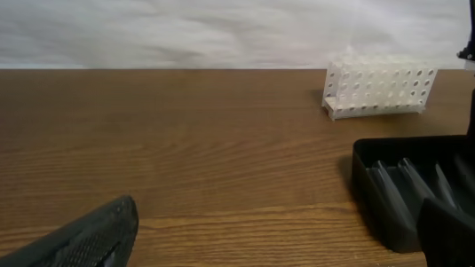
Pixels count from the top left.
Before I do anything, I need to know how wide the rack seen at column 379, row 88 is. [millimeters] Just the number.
99
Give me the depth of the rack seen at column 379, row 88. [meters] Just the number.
0.476
